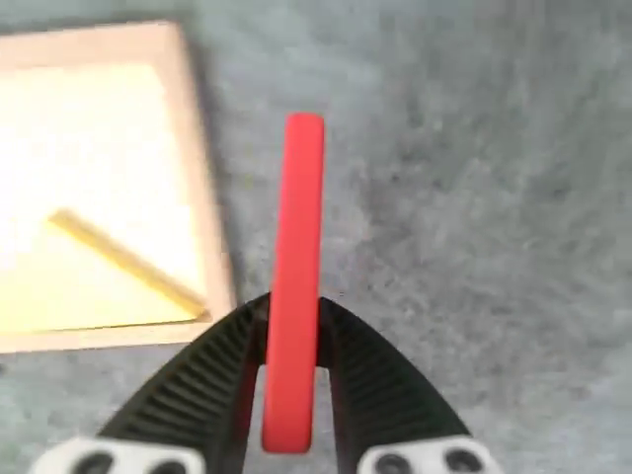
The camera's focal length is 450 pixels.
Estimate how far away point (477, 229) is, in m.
0.178
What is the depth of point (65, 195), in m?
0.176
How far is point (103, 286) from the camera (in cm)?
18.1
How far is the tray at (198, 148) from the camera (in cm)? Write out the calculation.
Actual size: about 12.2 cm
Opposite edges: (96, 28), (118, 344)
Apparent size = sqrt((118 - 96)^2 + (344 - 28)^2) = 317 px
Depth = focal length * actual size / apparent size = 450 * 12.2 / 317 = 17.3 cm
